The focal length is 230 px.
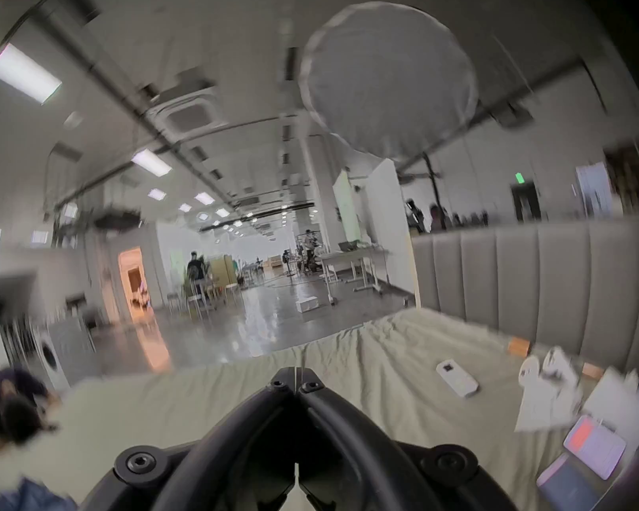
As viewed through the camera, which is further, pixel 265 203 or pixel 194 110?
pixel 265 203

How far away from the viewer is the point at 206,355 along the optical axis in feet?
6.98

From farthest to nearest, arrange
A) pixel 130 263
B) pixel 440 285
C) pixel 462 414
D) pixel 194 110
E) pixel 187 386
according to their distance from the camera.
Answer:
pixel 130 263 > pixel 194 110 > pixel 440 285 > pixel 187 386 > pixel 462 414

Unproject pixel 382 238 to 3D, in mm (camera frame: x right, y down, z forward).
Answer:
(954, -258, 3332)

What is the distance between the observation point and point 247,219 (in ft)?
20.56

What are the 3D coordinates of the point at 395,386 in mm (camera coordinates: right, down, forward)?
(189, 305, 457)

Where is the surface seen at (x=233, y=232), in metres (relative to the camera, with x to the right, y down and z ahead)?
(-2.503, -0.719, 6.288)

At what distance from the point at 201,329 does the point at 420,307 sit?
342.2 cm

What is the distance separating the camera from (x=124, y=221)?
16.946 ft

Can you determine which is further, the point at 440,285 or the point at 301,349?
the point at 440,285

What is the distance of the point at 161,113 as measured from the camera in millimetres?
2282

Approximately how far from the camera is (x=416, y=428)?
31.7 centimetres

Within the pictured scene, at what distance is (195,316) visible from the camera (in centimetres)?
411.4

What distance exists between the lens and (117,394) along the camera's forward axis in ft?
1.94

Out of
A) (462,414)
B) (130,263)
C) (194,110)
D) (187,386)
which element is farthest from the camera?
(130,263)

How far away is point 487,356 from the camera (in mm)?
425

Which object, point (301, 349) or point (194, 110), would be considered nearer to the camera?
point (301, 349)

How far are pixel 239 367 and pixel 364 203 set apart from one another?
3.36 metres

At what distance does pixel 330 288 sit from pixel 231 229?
4.07 m

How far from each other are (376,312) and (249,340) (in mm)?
1422

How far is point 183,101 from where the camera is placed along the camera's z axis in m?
2.29

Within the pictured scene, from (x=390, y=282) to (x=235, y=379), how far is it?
2.78 meters

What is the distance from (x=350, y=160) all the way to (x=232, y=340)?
14.873 ft
